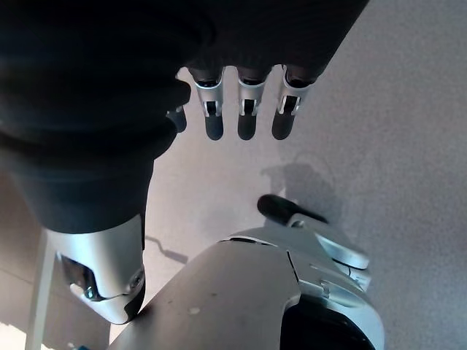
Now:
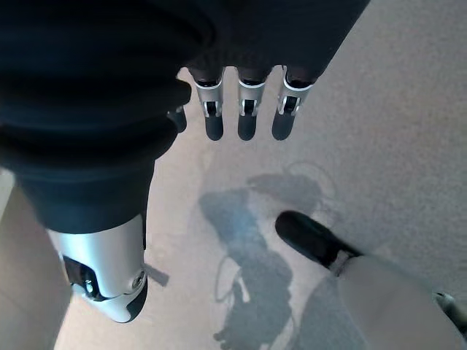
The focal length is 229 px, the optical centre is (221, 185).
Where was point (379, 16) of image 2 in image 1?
hidden
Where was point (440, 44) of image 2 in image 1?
[354, 54]
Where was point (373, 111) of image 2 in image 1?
[313, 112]
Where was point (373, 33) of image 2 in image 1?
hidden
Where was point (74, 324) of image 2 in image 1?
hidden
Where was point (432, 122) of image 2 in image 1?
[354, 114]
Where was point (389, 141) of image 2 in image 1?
[326, 133]
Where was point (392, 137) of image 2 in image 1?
[328, 130]
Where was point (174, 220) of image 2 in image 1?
[180, 216]
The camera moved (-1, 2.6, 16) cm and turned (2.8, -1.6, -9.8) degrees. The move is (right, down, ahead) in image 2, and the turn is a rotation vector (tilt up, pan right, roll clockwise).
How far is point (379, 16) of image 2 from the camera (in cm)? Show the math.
In image 1: hidden, so can't triangulate
Depth by eye ≈ 45.7 cm
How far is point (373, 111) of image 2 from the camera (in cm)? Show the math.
In image 1: (313, 112)
Lens distortion: small
With the camera's turn undone = (313, 112) rotated by (-2.8, 1.6, 9.8) degrees = (329, 140)
Disparity in x = 329 - 373 = -44 px
Pixels from centre = 329 - 221 = 108 px
Depth = (focal length × move right - pixels from centre × move ahead) / disparity = (229 × (-1) - 108 × 16) / (-44) = (-229 - 1728) / (-44) = -1957 / (-44) = 44.5 cm
